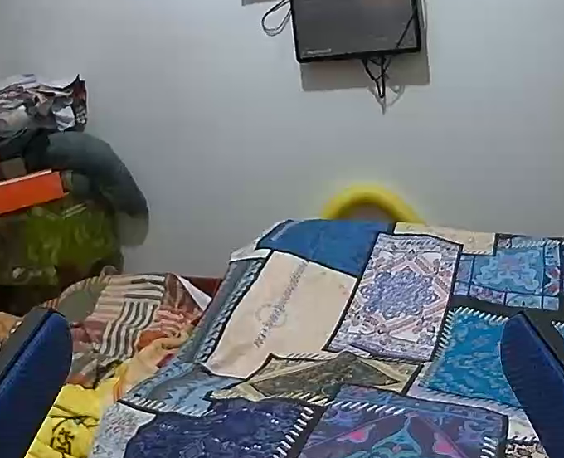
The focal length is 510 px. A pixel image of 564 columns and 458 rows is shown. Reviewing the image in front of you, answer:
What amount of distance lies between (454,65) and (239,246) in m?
1.010

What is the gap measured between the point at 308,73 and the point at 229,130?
357mm

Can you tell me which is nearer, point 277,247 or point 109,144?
point 277,247

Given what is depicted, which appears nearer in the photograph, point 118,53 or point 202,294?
point 202,294

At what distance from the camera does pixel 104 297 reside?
4.314 ft

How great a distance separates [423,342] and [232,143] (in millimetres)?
1201

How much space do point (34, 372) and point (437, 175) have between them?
1.619 m

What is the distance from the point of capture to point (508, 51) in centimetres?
139.9

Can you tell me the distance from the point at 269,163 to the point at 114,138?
0.665 metres

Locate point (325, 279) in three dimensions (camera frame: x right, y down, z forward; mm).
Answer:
(78, 91, 923)

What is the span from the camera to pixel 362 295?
898 mm

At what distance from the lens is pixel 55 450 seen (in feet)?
1.999

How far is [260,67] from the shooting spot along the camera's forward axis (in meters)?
1.678

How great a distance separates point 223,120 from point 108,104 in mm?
515

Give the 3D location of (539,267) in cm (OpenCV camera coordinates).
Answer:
(46.6, 8.0, 84.7)

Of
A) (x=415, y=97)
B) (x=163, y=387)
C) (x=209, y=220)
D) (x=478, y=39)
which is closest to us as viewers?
(x=163, y=387)

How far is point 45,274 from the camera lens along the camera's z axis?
1670 mm

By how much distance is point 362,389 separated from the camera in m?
0.588

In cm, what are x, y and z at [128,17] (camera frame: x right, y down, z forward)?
(-58.9, -79.8, 177.5)

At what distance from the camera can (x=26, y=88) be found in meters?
1.708

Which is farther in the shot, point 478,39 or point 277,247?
point 478,39

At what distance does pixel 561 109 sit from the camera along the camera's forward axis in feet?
4.591

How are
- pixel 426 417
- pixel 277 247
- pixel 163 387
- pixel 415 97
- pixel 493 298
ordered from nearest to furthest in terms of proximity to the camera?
1. pixel 426 417
2. pixel 163 387
3. pixel 493 298
4. pixel 277 247
5. pixel 415 97
